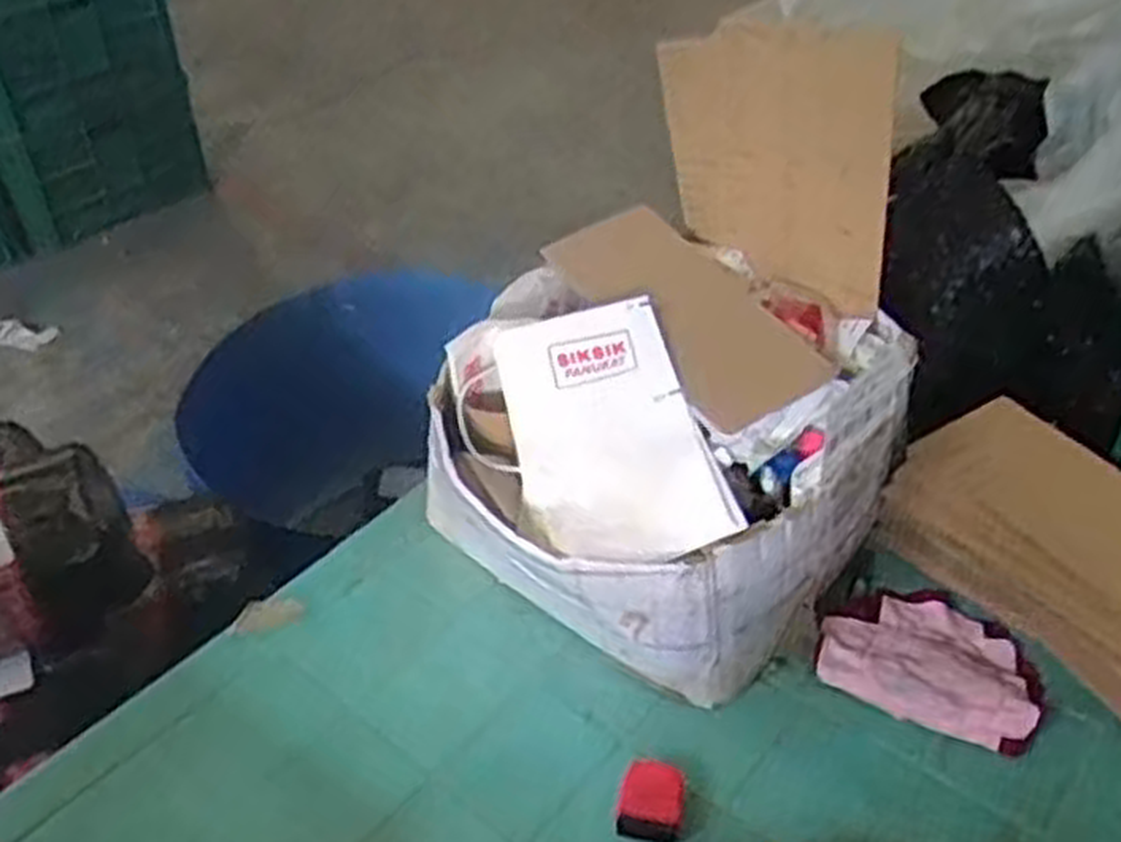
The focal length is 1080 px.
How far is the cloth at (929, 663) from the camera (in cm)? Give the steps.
Endpoints: (820, 622), (1044, 703)
Real span ≈ 18.7 cm
Span in the image = √((1044 - 820)² + (703 - 622)²) = 238 px
Depth = focal length · real span / span in the image = 1080 · 18.7 / 238 = 84.9 cm
